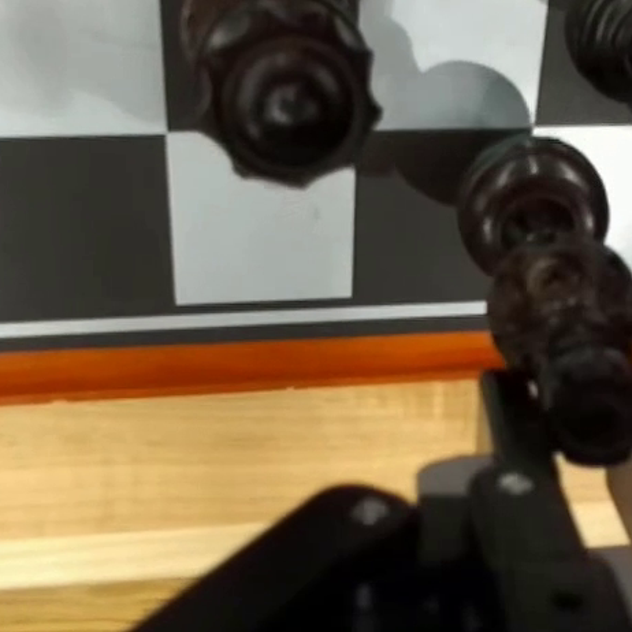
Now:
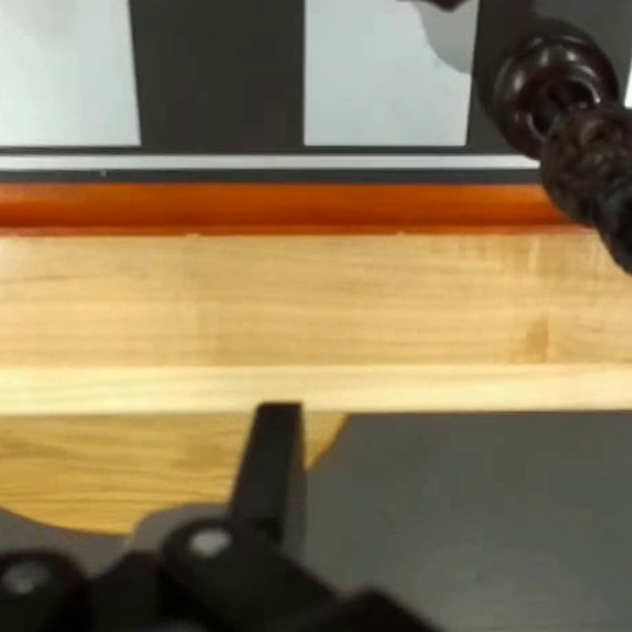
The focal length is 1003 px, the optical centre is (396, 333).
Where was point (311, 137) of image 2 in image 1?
[182, 296]
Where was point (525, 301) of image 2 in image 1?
[433, 447]
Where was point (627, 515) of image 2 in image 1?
hidden
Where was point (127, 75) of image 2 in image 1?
out of view
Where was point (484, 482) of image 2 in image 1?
hidden
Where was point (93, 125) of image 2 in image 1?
out of view
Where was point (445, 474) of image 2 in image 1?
hidden
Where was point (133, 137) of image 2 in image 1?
out of view
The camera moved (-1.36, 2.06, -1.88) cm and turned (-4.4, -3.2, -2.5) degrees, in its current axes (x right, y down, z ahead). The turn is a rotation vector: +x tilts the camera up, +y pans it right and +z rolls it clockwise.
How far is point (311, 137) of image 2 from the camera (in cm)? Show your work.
In image 1: (182, 296)
Lens distortion: small
With the camera's turn undone = (182, 296) rotated by (4.4, 3.2, 2.5) degrees = (242, 211)
Shift in y = 211 - 137 = 74 px
Pixels from centre = 211 - 333 = -122 px
Depth = (focal length * move down - pixels from centre * move ahead) / shift = (1003 * 2.06 - (-122) * (-1.88)) / 74 = (2066.18 - 229.36) / 74 = 1836.82 / 74 = 24.8 cm
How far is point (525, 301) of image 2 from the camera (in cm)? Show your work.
In image 1: (433, 447)
Lens distortion: small
With the camera's turn undone = (433, 447) rotated by (4.4, 3.2, 2.5) degrees = (486, 372)
Shift in y = 372 - 301 = 71 px
Pixels from centre = 372 - 333 = 39 px
Depth = (focal length * move down - pixels from centre * move ahead) / shift = (1003 * 2.06 - 39 * (-1.88)) / 71 = (2066.18 - (-73.32)) / 71 = 2139.5 / 71 = 30.1 cm
